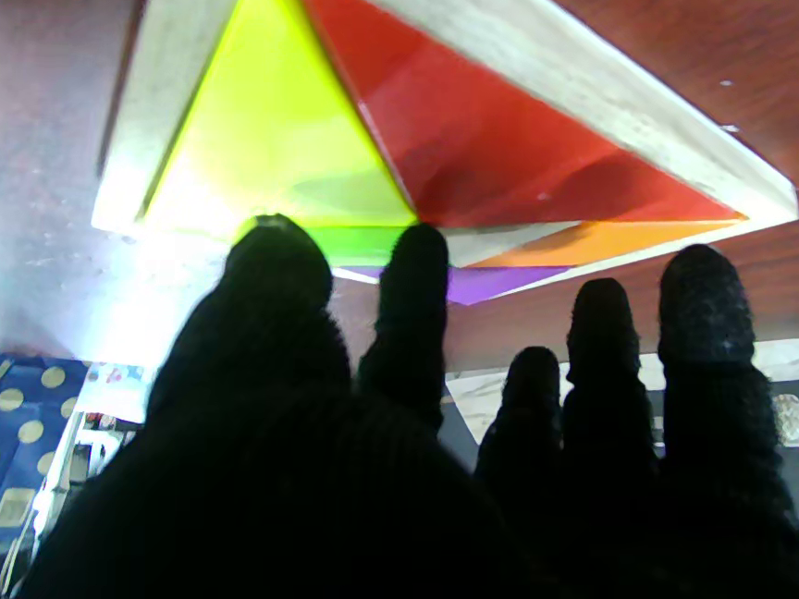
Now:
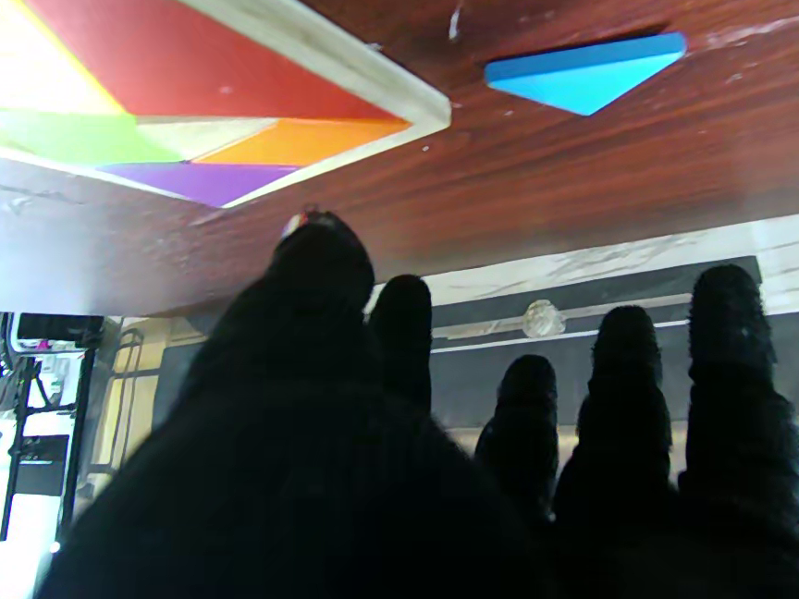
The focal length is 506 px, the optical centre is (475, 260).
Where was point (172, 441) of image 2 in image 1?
on the gripper
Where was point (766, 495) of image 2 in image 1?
on the gripper
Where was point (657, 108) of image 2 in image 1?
out of view
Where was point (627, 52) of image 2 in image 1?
out of view
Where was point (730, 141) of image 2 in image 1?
out of view
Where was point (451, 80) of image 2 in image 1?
out of view
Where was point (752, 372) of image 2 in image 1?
on the gripper
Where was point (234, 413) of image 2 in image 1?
on the gripper
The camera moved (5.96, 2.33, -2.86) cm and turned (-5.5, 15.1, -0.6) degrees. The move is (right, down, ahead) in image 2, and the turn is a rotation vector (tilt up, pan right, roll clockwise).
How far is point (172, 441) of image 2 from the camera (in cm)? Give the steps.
Match in image 1: it moves with the camera, so can't triangulate
Estimated depth ≈ 5.7 cm
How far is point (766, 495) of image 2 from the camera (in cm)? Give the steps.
Match in image 1: it moves with the camera, so can't triangulate
Estimated depth ≈ 9.0 cm
